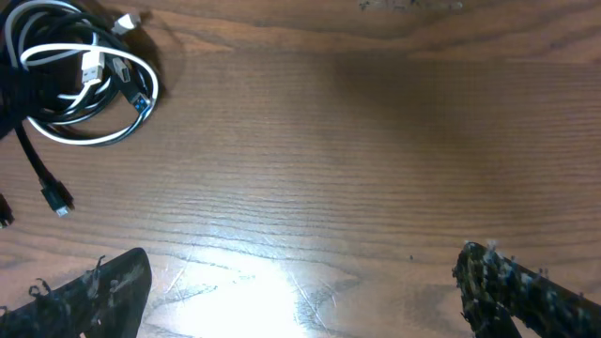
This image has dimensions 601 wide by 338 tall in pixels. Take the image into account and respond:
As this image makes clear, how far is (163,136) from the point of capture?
0.246 metres

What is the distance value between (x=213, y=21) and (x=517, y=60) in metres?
0.241

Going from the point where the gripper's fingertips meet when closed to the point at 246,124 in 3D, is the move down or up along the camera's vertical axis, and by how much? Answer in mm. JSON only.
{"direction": "up", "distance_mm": 69}

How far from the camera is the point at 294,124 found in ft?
0.793

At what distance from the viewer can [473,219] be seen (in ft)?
0.784

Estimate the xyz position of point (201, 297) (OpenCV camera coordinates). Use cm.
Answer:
(-7.9, 10.6, 24.8)

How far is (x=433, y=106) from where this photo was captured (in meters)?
0.238

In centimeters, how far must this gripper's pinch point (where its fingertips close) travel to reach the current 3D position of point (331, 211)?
15.0

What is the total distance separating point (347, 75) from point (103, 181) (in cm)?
21.6

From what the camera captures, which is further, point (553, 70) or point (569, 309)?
point (553, 70)

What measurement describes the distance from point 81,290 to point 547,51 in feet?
1.039

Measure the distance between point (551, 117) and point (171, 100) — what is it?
300mm

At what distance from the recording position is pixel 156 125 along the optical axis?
0.805 ft

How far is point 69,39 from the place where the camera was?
229mm

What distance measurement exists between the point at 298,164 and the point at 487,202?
6.00 inches

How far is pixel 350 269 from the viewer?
0.798ft

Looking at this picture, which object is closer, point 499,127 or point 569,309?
point 569,309

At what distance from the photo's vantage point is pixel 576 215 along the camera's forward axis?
23.6cm

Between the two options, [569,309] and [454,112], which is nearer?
[569,309]

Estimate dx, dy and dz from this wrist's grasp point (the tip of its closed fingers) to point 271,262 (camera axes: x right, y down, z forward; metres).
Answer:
(-0.021, 0.041, 0.150)

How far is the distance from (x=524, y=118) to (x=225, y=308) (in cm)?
28.1

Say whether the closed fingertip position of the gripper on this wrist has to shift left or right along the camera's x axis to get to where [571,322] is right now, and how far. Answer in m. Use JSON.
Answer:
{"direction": "right", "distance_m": 0.052}

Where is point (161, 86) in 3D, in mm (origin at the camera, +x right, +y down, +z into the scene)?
(-110, -65, 244)

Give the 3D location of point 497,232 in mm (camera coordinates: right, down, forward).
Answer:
(157, 51, 239)

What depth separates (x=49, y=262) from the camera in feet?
0.826
